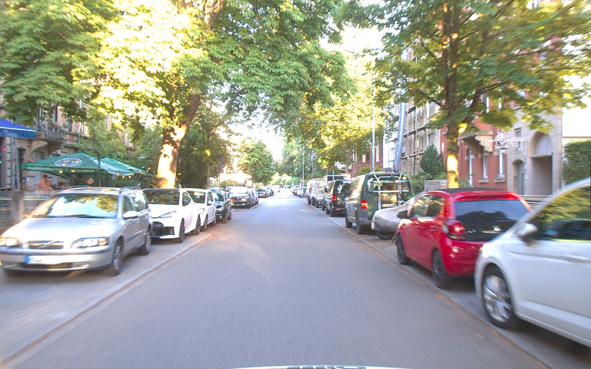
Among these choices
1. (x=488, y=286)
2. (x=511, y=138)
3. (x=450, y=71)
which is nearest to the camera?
(x=488, y=286)

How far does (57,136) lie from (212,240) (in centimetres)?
2118

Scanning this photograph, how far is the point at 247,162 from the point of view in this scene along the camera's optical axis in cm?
7899

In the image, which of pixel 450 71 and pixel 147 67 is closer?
pixel 450 71

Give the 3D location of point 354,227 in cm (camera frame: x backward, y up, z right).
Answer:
(-1944, -171, 212)

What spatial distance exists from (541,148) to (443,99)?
43.4ft

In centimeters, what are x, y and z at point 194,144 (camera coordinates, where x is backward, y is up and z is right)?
(-3519, 252, -745)

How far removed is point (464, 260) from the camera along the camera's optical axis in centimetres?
715

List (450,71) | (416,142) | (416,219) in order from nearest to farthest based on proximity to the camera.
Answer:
(416,219)
(450,71)
(416,142)

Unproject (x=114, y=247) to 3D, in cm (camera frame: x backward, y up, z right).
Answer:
(-816, -103, -305)

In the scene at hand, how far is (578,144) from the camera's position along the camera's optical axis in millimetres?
19713

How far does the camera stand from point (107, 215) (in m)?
8.93

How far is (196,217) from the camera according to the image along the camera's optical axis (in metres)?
16.1

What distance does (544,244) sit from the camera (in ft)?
15.5

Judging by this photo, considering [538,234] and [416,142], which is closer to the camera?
[538,234]

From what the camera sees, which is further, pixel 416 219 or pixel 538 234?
pixel 416 219

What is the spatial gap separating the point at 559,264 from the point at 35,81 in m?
13.6

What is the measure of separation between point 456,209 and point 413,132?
38.3 m

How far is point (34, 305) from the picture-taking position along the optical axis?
631cm

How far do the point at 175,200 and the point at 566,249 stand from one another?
44.2 feet

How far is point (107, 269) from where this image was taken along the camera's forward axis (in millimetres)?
8234

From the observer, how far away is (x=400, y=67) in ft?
51.4

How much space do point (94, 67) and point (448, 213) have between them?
35.5 ft
